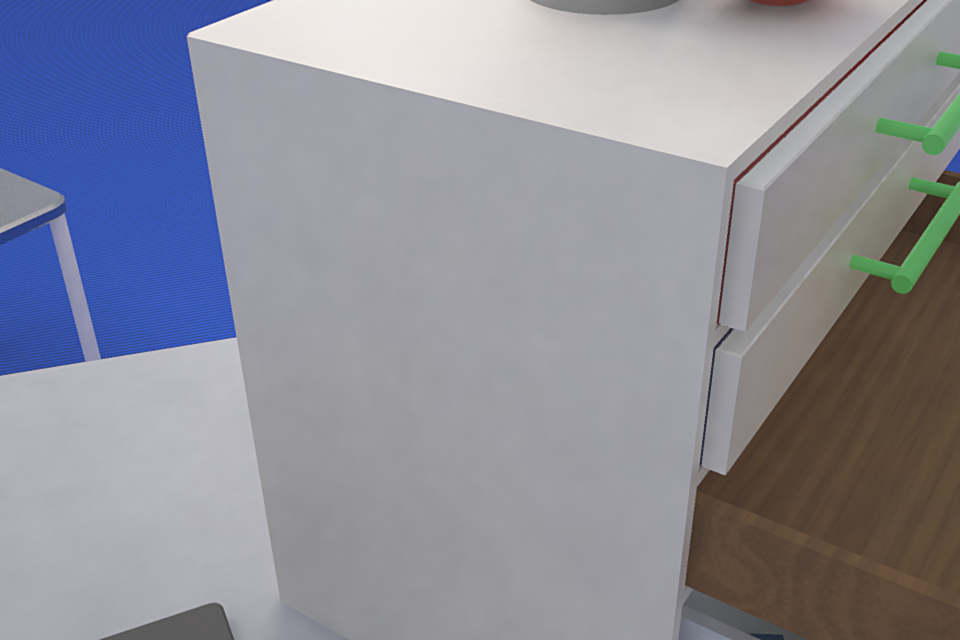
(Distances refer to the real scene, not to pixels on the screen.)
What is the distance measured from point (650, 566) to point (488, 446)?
10.2 cm

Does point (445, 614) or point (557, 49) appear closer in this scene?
point (557, 49)

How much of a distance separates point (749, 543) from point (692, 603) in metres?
0.14

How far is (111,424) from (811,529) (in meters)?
0.62

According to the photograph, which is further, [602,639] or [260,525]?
[260,525]

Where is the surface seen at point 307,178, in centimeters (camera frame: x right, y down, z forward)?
(-8.7, -7.2, 56.0)

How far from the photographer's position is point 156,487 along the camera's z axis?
89.0cm

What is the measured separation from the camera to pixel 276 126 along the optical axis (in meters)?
0.56

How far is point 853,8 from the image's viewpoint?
0.58m

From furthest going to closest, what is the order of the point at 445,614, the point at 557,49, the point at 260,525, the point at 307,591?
the point at 260,525 > the point at 307,591 > the point at 445,614 > the point at 557,49

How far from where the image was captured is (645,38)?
21.58 inches

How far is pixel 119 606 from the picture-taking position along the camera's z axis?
2.578 feet

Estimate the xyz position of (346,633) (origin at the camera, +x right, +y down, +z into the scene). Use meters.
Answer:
(-0.091, 0.214, 0.756)

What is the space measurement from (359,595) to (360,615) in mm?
20

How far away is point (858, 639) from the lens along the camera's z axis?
1.701 feet

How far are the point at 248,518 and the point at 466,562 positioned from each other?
28.0 cm

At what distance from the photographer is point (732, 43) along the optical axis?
1.772 feet

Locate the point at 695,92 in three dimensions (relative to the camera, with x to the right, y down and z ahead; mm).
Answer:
(95, -100, 488)

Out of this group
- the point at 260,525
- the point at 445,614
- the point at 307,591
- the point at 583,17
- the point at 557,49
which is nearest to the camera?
the point at 557,49

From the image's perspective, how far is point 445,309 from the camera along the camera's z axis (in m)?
0.55

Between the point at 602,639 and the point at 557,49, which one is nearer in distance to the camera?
the point at 557,49

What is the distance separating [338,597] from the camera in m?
0.74

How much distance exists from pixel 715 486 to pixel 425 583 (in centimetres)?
18.5
